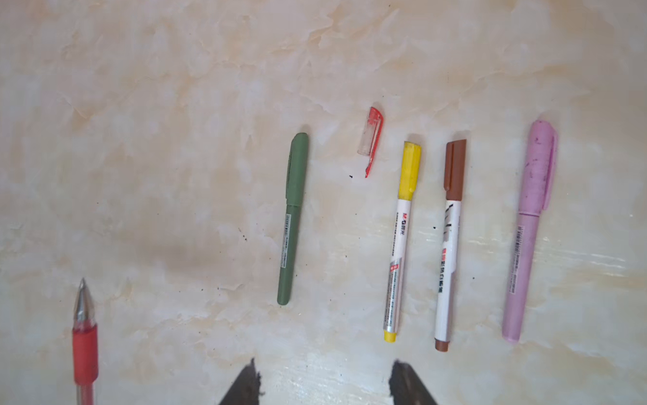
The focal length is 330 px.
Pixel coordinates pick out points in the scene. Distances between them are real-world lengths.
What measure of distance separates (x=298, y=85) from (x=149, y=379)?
316 mm

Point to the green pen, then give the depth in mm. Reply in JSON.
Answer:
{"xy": [293, 217], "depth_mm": 275}

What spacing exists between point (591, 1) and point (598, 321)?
0.637 ft

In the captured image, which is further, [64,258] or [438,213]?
[64,258]

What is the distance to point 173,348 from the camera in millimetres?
329

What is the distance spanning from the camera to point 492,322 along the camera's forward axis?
0.227 m

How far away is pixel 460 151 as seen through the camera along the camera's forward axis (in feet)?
0.750

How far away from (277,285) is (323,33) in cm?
21.1

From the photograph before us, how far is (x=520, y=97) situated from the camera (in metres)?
0.225

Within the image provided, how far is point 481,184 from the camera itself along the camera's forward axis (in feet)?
0.760

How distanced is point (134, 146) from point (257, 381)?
0.266 metres

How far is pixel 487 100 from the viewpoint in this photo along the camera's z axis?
9.12 inches

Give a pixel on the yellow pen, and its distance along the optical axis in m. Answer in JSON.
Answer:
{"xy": [402, 242], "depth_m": 0.241}

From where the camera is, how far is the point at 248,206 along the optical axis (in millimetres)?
303

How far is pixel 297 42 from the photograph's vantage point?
0.289 metres

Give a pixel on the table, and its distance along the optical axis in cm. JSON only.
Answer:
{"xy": [357, 21], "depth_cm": 26.9}

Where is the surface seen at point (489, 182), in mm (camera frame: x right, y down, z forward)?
(118, -14, 230)

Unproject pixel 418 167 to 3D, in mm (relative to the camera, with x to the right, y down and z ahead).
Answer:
(71, -25, 240)

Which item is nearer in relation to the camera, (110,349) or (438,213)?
(438,213)
